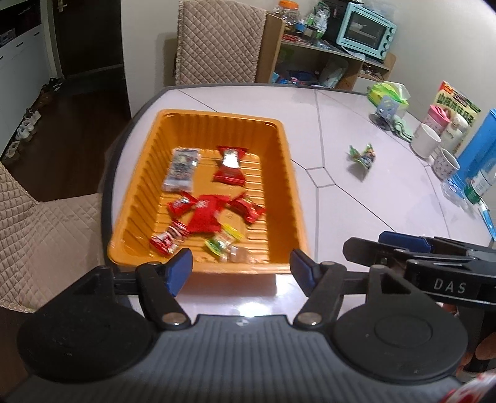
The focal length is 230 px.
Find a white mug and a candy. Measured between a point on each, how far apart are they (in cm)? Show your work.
White mug: at (426, 139), depth ≈ 51.5 cm
Candy: at (229, 174), depth ≈ 36.1 cm
Offset in the image plane ≈ 59.0 cm
Depth offset = 51.5 − 36.1 = 15.4 cm
Distance = √(offset in the image plane² + depth offset²) = √(59.0² + 15.4²) = 61.0 cm
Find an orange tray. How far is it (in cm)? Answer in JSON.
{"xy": [271, 237], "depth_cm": 31.4}
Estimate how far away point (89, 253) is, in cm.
56.3
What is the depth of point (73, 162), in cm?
127.6
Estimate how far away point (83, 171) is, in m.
1.250
